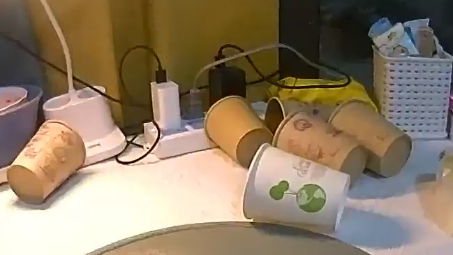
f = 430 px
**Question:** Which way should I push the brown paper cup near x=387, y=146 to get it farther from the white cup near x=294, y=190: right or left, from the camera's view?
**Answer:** right

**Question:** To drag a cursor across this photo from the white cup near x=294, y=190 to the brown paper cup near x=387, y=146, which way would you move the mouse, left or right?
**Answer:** right

